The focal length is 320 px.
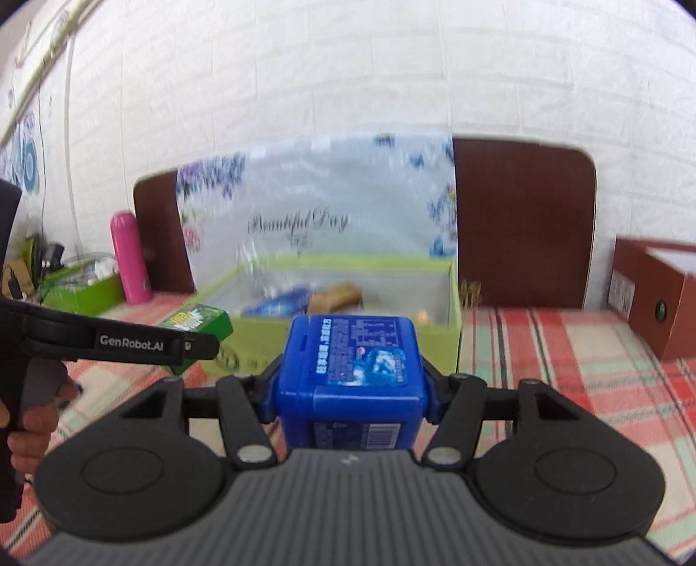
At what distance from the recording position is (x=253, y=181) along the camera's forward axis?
485 millimetres

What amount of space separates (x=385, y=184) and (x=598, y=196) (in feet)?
1.078

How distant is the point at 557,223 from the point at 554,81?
0.213m

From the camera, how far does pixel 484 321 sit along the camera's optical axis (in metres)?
0.401

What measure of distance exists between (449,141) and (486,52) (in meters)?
0.159

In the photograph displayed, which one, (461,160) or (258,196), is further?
(258,196)

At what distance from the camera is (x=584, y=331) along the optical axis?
0.333m

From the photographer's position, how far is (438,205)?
423mm

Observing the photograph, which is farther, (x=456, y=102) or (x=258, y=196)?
(x=258, y=196)

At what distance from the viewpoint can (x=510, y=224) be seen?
1.316 feet

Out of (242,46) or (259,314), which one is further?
(242,46)

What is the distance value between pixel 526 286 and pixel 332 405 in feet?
1.381

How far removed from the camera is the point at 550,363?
29.9cm

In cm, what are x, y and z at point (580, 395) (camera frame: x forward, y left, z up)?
(24.6, -22.8, -11.1)

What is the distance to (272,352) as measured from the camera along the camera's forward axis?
296 millimetres

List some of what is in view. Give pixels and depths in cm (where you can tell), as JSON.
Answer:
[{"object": "lime-green box", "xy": [452, 304]}, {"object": "blue plastic container", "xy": [349, 374], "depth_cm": 10.2}]

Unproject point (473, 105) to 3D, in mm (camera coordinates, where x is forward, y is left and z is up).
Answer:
(380, -174, 249)

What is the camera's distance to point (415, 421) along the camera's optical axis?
0.095 metres
